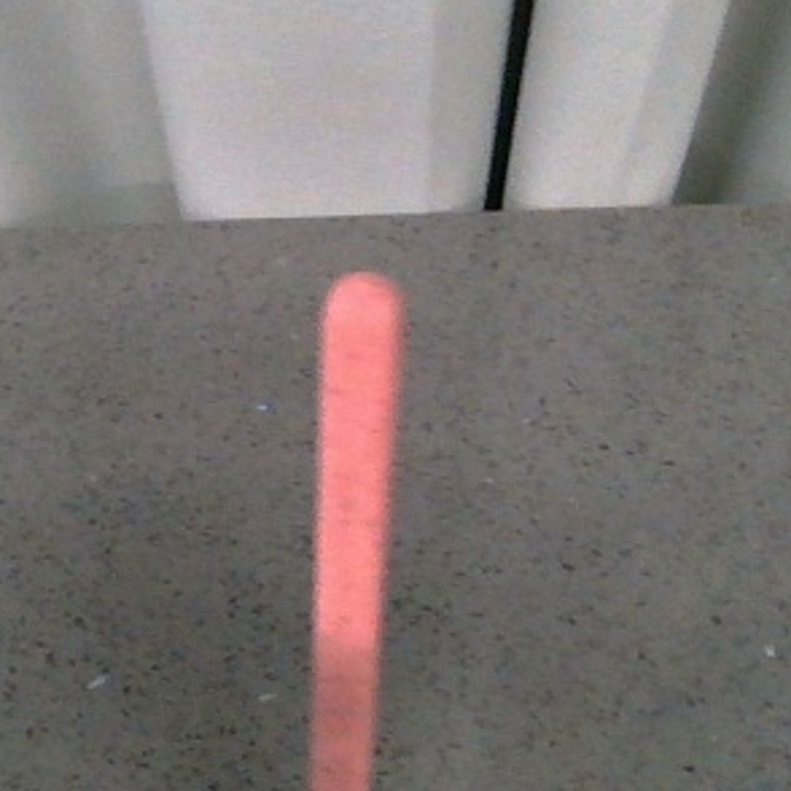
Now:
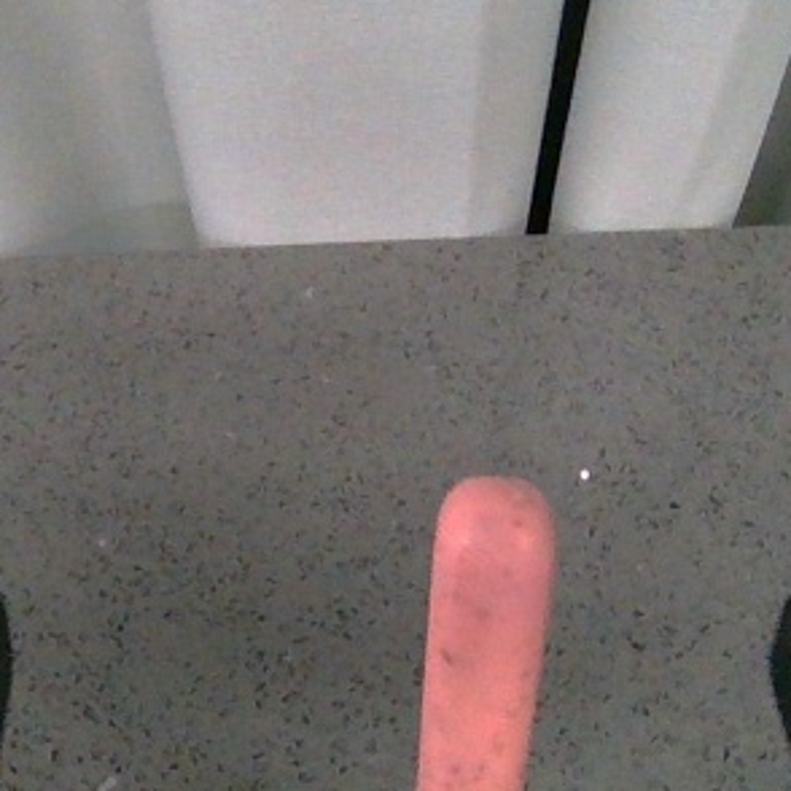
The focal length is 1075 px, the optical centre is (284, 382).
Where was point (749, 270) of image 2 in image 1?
[680, 243]
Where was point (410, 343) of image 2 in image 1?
hidden
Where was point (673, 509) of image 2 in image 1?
[603, 450]
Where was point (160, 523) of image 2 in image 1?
[144, 461]
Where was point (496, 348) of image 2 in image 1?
[450, 310]
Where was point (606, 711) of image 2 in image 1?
[537, 621]
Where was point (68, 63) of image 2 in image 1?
[64, 49]
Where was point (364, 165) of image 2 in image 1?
[332, 144]
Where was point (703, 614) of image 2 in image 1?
[625, 539]
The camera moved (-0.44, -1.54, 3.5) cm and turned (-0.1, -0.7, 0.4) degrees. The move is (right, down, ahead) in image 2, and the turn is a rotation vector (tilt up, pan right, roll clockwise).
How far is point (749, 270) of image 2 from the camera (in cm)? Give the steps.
In image 1: (680, 243)
Lens distortion: small
With the camera's turn undone = (680, 243) rotated by (0.1, 0.7, -0.4) degrees = (694, 238)
Disparity in x = 694 - 749 = -55 px
Pixels from centre = 694 - 284 = 410 px
Depth = (focal length * move right - pixels from centre * move ahead) / disparity = (1075 * (-0.44) - 410 * 3.5) / (-55) = (-473 - 1435) / (-55) = -1908 / (-55) = 34.7 cm
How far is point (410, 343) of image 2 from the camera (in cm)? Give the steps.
In image 1: hidden, so can't triangulate
Estimated depth: about 33.5 cm
